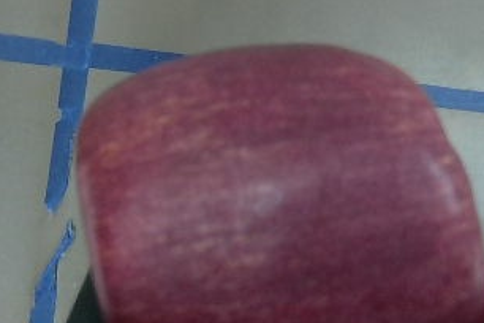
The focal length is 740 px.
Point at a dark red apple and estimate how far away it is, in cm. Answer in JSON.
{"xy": [290, 263], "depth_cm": 12.0}
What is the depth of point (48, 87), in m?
0.28
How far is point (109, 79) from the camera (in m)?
0.29
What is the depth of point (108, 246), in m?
0.12
